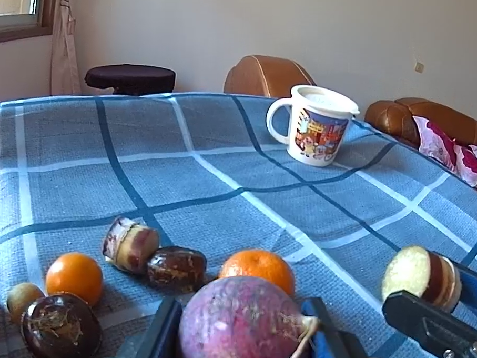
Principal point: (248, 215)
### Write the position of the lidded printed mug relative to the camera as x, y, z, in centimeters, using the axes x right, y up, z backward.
(10.4, 12.5, -42.1)

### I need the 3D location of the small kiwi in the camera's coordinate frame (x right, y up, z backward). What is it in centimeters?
(-12.0, -4.3, -14.4)

